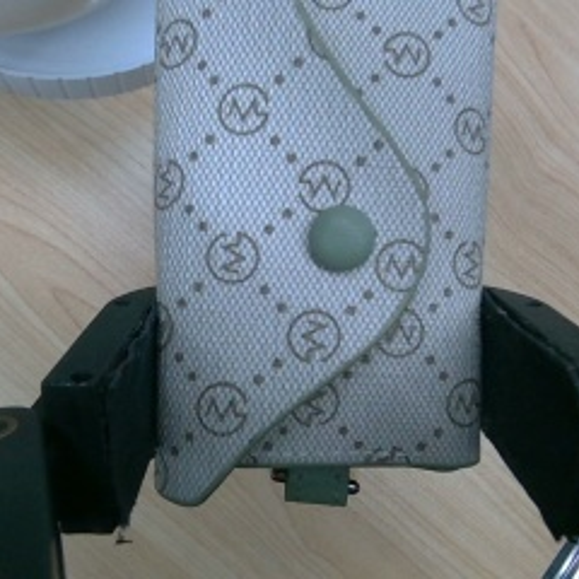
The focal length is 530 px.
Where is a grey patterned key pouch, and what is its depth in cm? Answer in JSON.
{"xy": [326, 92], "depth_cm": 8.2}
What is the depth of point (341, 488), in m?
0.087
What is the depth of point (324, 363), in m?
0.084
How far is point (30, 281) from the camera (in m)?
0.193
